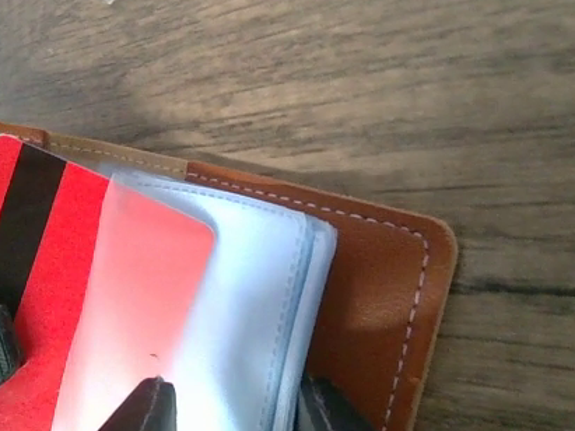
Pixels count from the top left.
Tell me the sideways distance I'd have to cover to line up with the red VIP card seen at [27, 249]. Roughly is fine. -> left 4 centimetres
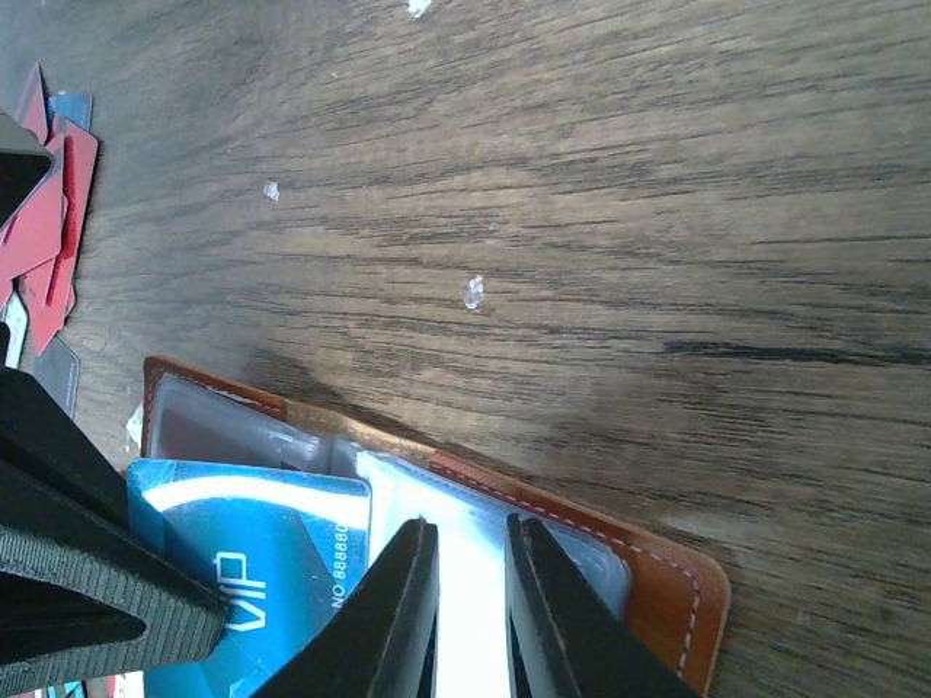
Tell me the sideways distance I'd have to cover to line up with the teal credit card seen at [272, 537]. Roughly is fine. -> left 4 centimetres
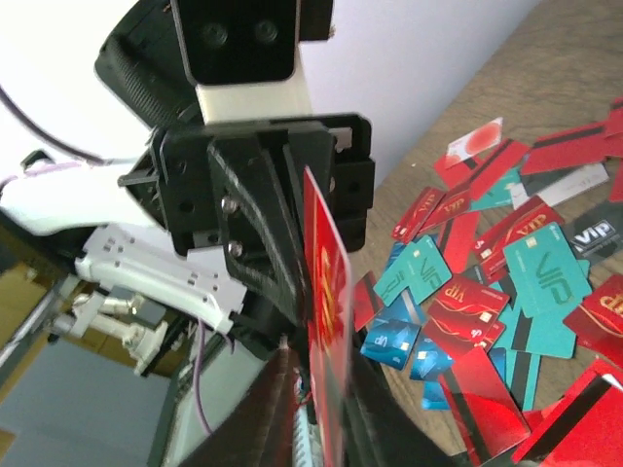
Tell me the sideways distance I'd have to cover to line up with the red VIP credit card seen at [465, 305]. Roughly is fine. -> right 15 centimetres
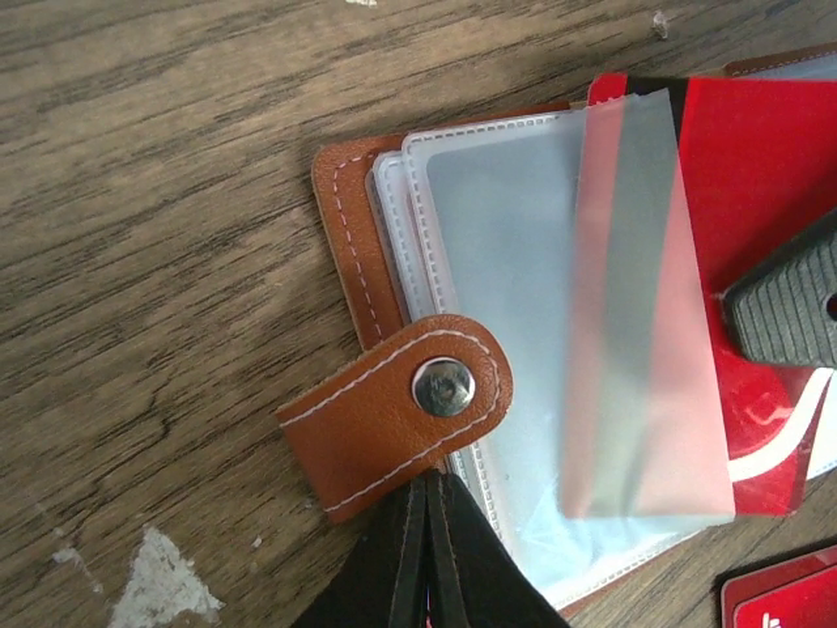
Tell me the sideways distance I'd have to cover to line up with the red VIP card seen at [803, 602]. Roughly is fine. -> right 10 centimetres
